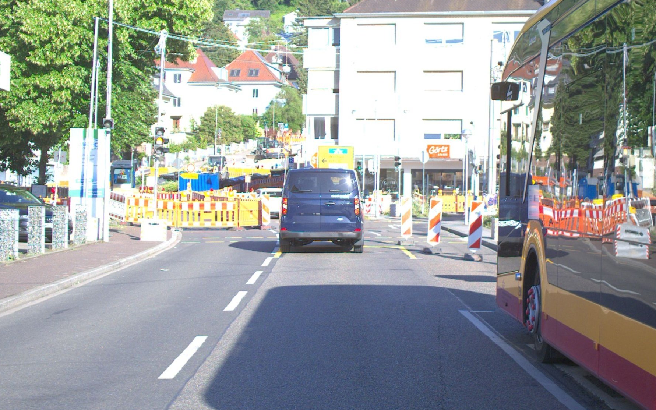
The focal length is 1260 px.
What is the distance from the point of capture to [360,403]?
8955 millimetres

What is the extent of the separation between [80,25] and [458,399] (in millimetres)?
35605

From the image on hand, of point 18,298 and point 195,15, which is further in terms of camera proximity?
point 195,15

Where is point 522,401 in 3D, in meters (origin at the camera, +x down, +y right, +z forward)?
(1.41, 1.41, 9.15)

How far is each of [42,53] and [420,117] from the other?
1520 inches

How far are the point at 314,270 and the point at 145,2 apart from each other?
24.1m

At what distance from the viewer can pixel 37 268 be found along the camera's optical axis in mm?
22310

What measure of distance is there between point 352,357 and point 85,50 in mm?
34037

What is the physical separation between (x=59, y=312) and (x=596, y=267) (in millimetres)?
9013

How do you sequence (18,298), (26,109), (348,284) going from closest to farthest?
(18,298) → (348,284) → (26,109)

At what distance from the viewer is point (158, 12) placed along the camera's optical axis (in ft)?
148

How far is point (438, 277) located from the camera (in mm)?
21531

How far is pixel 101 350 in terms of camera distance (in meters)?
12.0

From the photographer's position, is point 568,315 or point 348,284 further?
point 348,284

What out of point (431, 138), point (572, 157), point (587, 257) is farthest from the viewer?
point (431, 138)

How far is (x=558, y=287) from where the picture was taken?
408 inches

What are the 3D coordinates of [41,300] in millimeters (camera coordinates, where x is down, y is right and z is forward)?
(1357, -4112, 18074)

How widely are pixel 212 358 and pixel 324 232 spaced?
17.2m

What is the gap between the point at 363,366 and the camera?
10848 mm

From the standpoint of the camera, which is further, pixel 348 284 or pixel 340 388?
pixel 348 284

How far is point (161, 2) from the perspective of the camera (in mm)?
44882

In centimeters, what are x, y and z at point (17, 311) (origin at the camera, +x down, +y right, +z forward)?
(138, -405, 1645)

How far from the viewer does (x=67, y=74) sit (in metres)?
43.7
